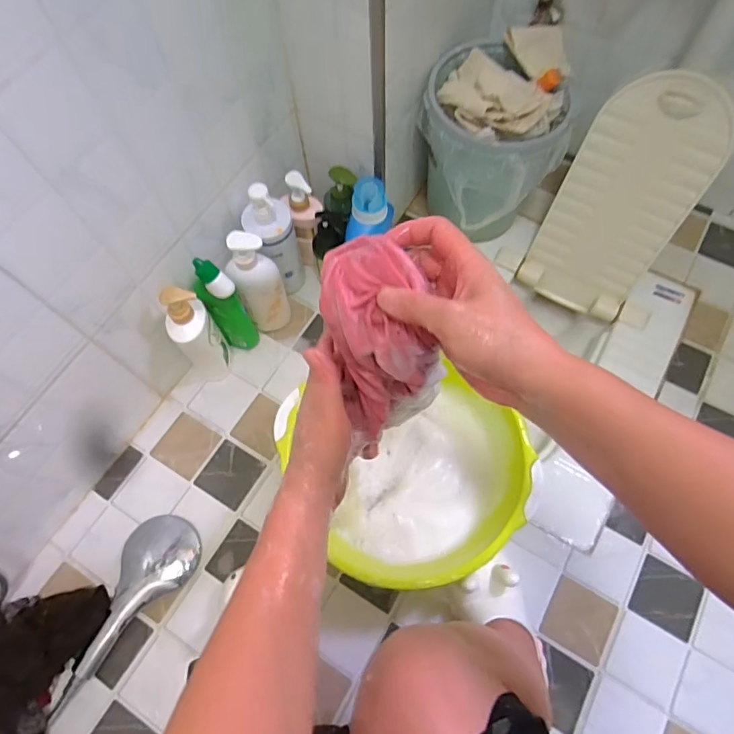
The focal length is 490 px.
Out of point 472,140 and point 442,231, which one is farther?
point 472,140

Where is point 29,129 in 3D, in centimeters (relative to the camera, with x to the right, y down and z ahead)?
(-33.6, -23.7, 48.9)

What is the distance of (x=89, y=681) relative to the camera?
738mm

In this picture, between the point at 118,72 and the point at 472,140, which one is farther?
the point at 472,140

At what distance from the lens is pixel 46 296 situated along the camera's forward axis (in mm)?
604

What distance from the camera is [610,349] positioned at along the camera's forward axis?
963 millimetres

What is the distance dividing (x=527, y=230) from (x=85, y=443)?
94.4 cm

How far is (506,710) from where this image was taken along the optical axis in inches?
13.12

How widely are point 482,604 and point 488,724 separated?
42.1 cm

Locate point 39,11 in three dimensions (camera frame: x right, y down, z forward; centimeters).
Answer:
(-29.8, -32.4, 44.7)

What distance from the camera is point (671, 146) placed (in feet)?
2.68

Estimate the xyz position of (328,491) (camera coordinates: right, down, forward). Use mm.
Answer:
(-29, 94, 368)

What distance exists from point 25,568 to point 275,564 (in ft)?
2.32

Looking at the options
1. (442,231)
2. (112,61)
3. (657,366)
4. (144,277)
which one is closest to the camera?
(442,231)

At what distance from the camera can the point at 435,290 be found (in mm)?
352

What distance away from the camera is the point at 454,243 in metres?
0.32

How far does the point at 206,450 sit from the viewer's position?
2.888ft

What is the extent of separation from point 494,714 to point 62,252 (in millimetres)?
643

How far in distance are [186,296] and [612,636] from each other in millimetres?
834

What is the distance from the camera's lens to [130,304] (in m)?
0.73

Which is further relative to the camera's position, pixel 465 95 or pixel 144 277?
pixel 465 95

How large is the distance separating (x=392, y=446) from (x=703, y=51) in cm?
82.7

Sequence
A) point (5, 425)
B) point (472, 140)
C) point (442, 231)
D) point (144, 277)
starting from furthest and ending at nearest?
point (472, 140), point (144, 277), point (5, 425), point (442, 231)
